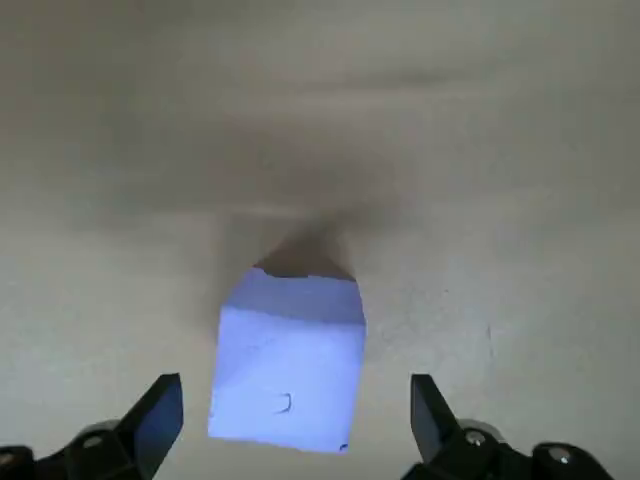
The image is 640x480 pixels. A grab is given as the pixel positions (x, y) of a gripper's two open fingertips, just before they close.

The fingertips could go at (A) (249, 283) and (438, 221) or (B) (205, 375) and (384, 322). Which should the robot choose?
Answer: B

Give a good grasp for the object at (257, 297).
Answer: [[204, 338], [376, 359]]

